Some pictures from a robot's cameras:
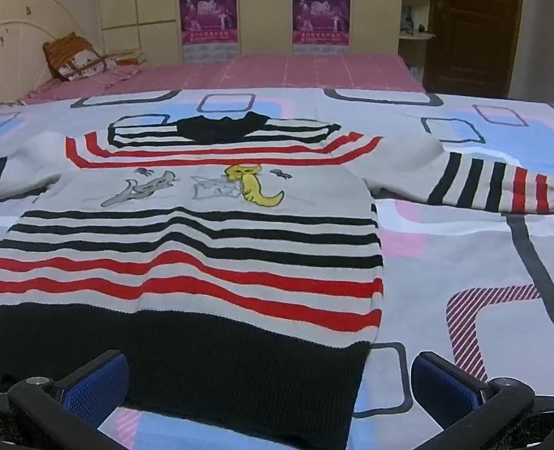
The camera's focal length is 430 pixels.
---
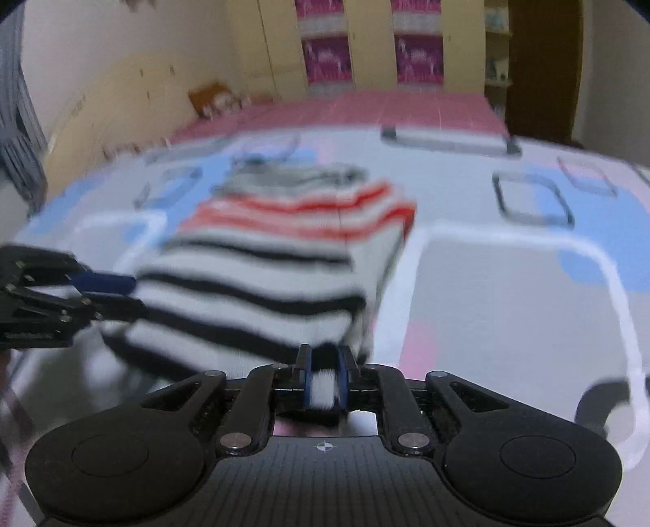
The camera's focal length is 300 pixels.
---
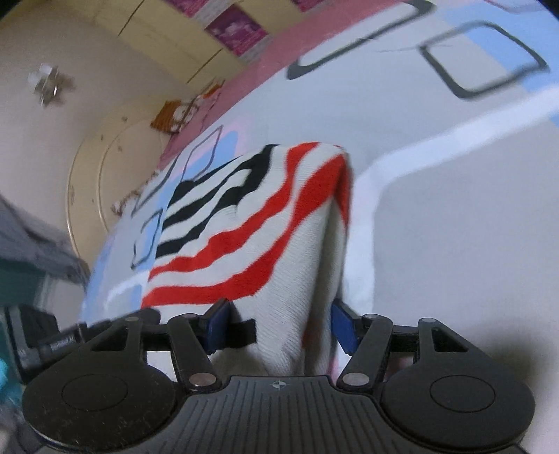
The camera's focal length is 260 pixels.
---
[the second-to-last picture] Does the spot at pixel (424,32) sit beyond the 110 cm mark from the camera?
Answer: Yes.
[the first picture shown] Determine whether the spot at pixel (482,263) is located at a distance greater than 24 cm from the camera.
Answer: Yes.
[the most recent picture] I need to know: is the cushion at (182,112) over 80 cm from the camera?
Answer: Yes.
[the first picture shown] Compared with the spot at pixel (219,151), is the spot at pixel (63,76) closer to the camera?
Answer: No.
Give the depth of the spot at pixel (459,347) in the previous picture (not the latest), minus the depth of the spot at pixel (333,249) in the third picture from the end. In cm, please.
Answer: -22.7 cm.
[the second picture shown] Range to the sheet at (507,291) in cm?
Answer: Roughly 22.3 cm.
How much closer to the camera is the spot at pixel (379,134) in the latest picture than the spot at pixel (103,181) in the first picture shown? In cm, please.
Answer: 36.3 cm.
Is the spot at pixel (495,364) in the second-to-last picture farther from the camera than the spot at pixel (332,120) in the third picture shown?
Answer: No.
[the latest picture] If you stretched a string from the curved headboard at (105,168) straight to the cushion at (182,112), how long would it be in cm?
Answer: Roughly 77.6 cm.
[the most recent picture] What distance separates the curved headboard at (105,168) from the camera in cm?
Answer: Roughly 137.4 cm.
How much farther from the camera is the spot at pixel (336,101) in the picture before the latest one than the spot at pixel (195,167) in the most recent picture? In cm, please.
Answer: 114.8 cm.
